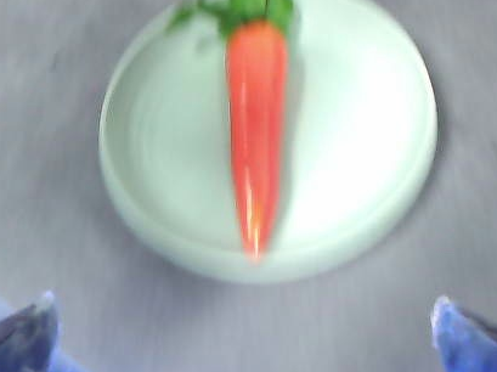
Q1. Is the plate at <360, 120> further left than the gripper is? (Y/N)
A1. N

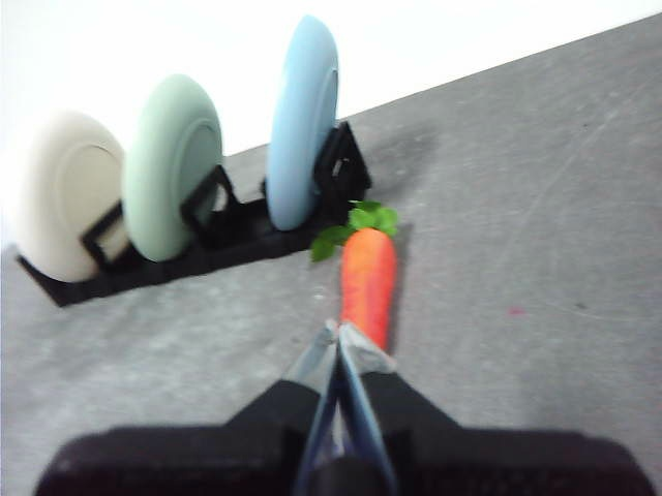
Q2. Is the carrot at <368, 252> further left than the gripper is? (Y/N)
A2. N

